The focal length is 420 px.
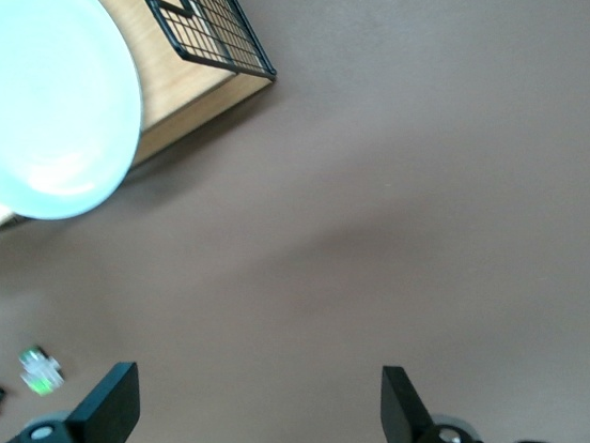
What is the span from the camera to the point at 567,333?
0.482 metres

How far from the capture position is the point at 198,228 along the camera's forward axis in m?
0.513

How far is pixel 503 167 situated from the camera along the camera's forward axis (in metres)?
0.440

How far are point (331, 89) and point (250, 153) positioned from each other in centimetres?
11.5

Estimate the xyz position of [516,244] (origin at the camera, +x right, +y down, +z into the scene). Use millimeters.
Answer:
(247, 26, 461)

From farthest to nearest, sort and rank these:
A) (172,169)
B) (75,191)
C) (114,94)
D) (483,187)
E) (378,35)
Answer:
(172,169)
(483,187)
(378,35)
(75,191)
(114,94)

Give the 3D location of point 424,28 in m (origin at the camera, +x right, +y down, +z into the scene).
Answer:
(0.130, -0.193, 0.413)

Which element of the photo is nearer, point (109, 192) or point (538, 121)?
point (109, 192)

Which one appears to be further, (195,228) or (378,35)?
(195,228)

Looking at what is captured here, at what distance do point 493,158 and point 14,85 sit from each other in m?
0.446

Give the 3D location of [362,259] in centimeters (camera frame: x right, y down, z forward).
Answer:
(8.0, 4.5, 49.2)

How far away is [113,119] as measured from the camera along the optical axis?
0.309m

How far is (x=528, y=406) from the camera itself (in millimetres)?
516

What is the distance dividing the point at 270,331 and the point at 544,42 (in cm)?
44.2

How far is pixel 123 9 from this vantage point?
11.50 inches

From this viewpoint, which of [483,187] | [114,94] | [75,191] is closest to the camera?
[114,94]

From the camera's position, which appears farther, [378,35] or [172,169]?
[172,169]

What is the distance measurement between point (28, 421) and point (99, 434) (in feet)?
2.323

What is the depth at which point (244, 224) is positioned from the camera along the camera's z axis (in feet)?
1.646

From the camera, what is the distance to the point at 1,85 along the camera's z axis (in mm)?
314

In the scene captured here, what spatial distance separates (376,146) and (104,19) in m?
0.285

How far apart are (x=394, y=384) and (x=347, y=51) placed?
37.6 centimetres

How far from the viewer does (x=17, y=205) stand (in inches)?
12.80
